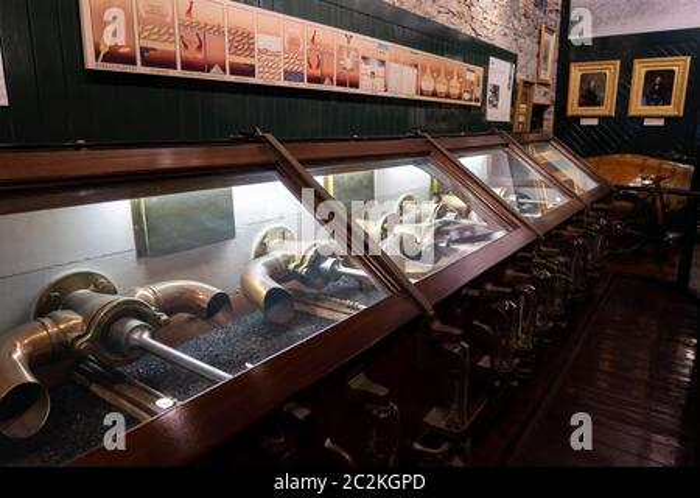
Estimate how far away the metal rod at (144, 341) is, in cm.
120.6
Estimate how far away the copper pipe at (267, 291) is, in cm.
157.8
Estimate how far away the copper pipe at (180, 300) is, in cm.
148.2
